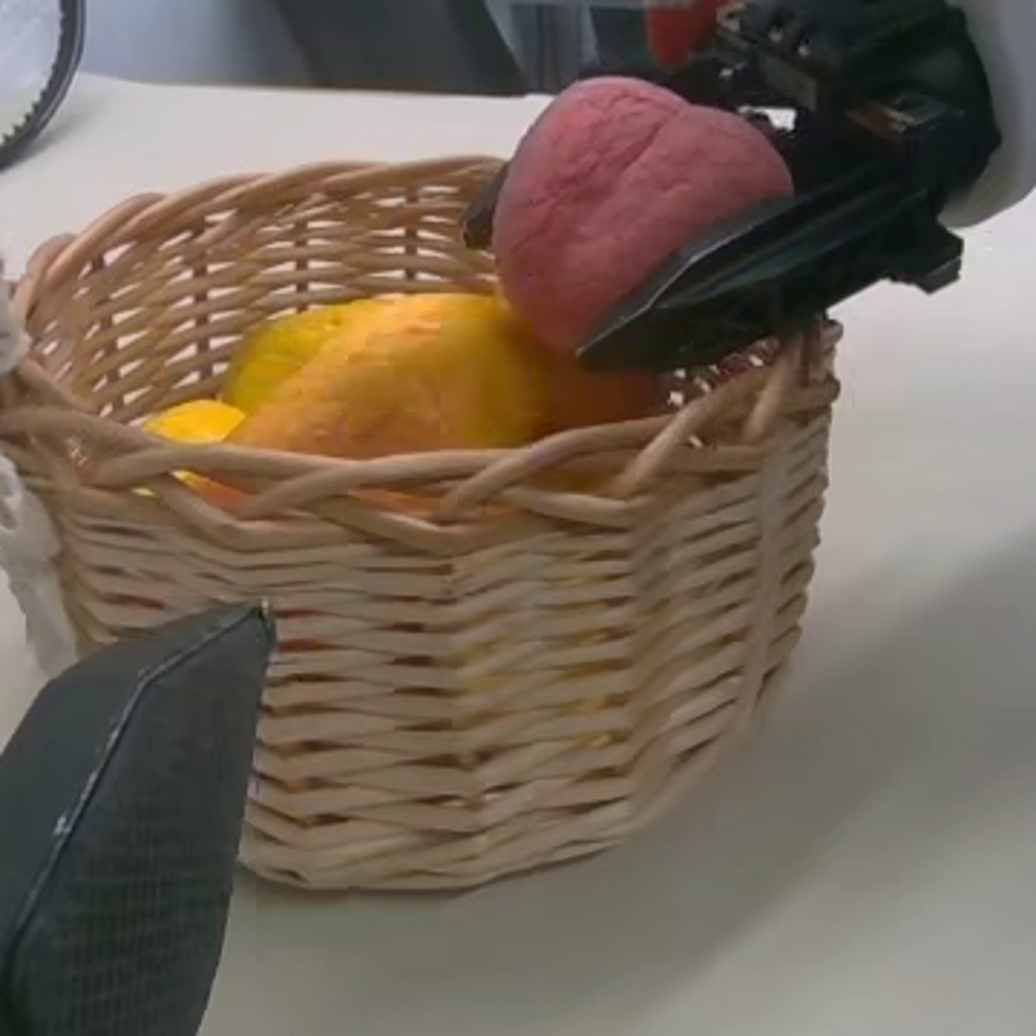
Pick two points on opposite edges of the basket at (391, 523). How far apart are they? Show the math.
True span ~ 14.6 cm
Endpoints: (56, 523), (818, 523)
Span in pixels = 818 - 56 = 762 px
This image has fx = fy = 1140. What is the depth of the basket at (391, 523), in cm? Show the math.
Distance = focal length * true span / span in pixels = 1140 * 14.6 / 762 = 21.8 cm
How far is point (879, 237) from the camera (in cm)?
21.9
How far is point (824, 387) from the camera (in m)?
0.21
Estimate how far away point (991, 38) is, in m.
0.22
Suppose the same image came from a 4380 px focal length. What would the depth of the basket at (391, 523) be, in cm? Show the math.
Distance = focal length * true span / span in pixels = 4380 * 14.6 / 762 = 83.9 cm
